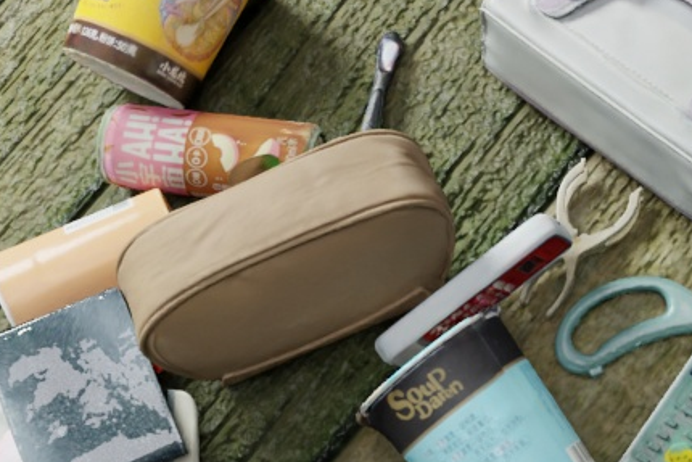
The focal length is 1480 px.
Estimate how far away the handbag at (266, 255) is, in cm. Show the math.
Endpoints: (137, 328), (444, 193)
Real span ≈ 20.7 cm
Span in the image = √((444 - 137)² + (328 - 193)²) = 335 px
Depth = focal length · real span / span in the image = 1480 · 20.7 / 335 = 91.5 cm
